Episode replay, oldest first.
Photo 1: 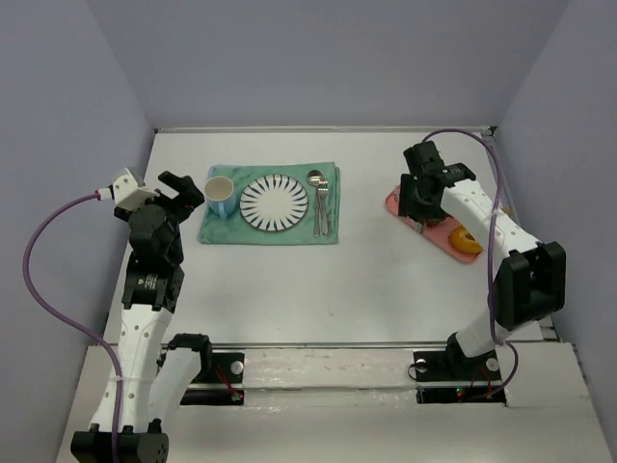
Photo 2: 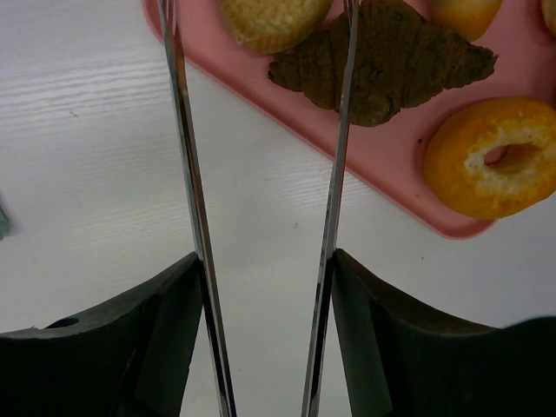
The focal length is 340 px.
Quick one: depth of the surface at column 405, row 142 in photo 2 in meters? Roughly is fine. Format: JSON {"result_m": 0.25}
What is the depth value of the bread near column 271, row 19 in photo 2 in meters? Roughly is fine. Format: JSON {"result_m": 0.18}
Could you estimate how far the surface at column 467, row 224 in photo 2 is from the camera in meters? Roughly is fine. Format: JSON {"result_m": 0.28}
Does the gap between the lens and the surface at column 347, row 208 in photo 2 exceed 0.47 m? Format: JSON {"result": false}
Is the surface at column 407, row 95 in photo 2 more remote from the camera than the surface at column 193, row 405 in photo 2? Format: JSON {"result": false}
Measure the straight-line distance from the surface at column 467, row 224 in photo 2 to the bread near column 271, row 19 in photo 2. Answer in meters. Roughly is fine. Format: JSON {"result_m": 0.22}
